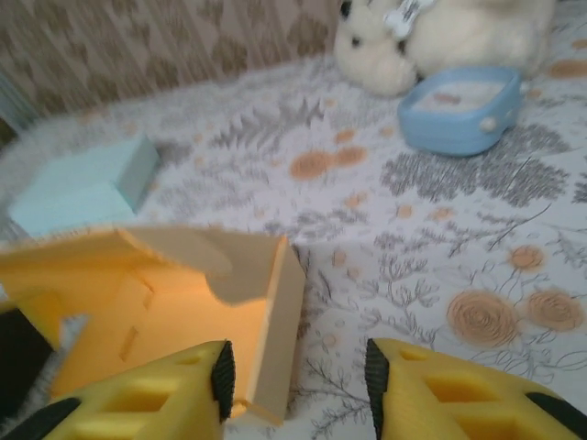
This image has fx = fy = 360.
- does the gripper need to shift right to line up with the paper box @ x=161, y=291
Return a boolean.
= false
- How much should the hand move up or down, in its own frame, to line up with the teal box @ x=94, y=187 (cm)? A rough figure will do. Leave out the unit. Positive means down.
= 6
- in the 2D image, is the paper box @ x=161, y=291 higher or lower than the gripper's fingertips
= higher
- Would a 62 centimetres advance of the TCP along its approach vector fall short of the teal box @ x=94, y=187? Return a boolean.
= false
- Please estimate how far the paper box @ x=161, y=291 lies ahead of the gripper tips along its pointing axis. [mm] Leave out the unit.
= 177
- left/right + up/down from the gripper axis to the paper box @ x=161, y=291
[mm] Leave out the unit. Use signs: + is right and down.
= (-112, 108)
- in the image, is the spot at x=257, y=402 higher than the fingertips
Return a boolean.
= false
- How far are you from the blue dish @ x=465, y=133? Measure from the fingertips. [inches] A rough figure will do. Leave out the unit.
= 10
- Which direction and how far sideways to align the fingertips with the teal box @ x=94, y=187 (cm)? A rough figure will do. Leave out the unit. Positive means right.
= -22
